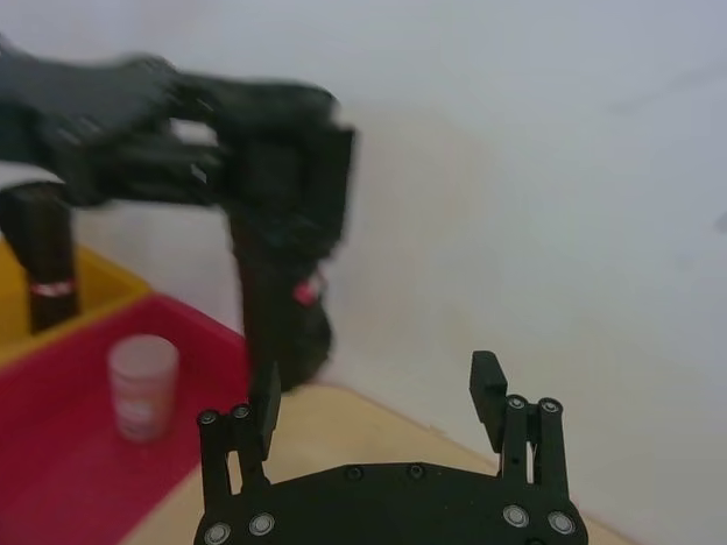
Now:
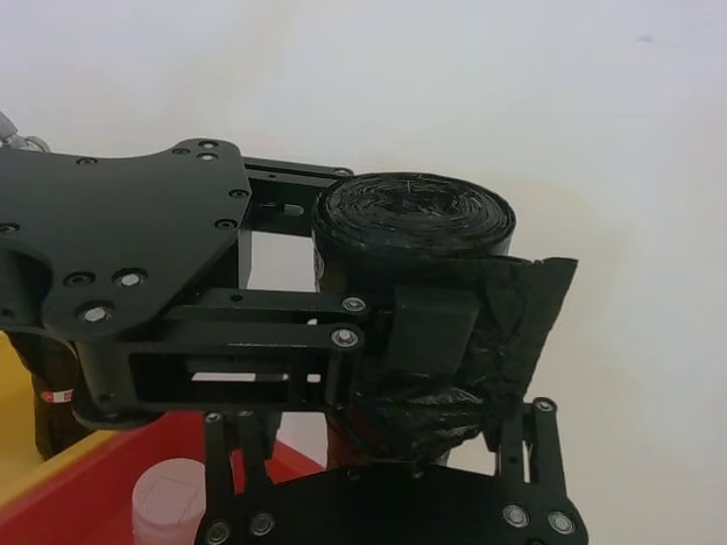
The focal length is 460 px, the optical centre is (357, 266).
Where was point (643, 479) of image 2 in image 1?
[502, 341]
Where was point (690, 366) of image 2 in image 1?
[532, 250]
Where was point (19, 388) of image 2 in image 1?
[13, 290]
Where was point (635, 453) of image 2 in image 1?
[496, 322]
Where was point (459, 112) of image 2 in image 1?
[368, 47]
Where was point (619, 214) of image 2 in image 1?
[482, 131]
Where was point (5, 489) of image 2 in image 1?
[10, 350]
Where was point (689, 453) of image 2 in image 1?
[531, 319]
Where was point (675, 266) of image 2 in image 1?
[520, 172]
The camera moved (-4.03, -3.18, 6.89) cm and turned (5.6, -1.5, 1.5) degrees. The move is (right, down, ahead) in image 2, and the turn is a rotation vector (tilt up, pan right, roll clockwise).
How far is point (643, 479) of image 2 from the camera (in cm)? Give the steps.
Match in image 1: (502, 341)
Lens distortion: small
With the camera's turn undone = (502, 341) rotated by (-5.6, 1.5, -1.5) degrees = (521, 385)
Parallax in x = 521 - 643 = -122 px
Pixels from centre = 521 - 357 = 164 px
Depth = (focal length · move right - pixels from centre · move ahead) / parallax = (460 · (-4.03) - 164 · 6.89) / (-122) = (-1853.8 - 1129.96) / (-122) = -2983.76 / (-122) = 24.5 cm
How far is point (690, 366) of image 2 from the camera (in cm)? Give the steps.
Match in image 1: (532, 250)
Lens distortion: small
With the camera's turn undone = (532, 250) rotated by (-5.6, 1.5, -1.5) degrees = (546, 290)
Parallax in x = 546 - 690 = -144 px
Pixels from centre = 546 - 357 = 189 px
Depth = (focal length · move right - pixels from centre · move ahead) / parallax = (460 · (-4.03) - 189 · 6.89) / (-144) = (-1853.8 - 1302.21) / (-144) = -3156.01 / (-144) = 21.9 cm
